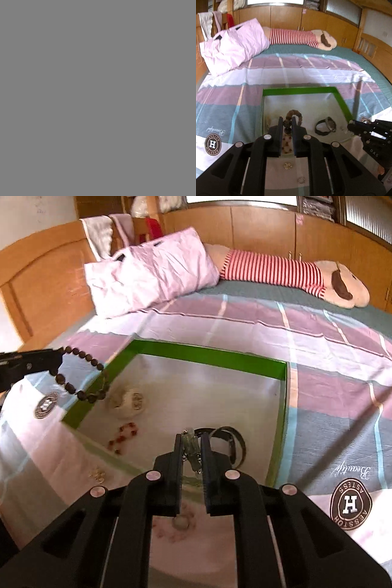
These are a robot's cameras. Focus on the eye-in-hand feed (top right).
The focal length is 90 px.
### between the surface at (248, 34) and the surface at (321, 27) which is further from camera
The surface at (321, 27)

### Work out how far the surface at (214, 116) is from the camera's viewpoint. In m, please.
0.257 m

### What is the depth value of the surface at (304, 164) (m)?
0.215 m

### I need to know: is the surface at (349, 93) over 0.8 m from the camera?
No

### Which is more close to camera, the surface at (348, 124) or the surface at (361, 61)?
The surface at (348, 124)

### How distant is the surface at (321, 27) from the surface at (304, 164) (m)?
1.431 m

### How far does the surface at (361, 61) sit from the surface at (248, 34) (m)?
1.351 m

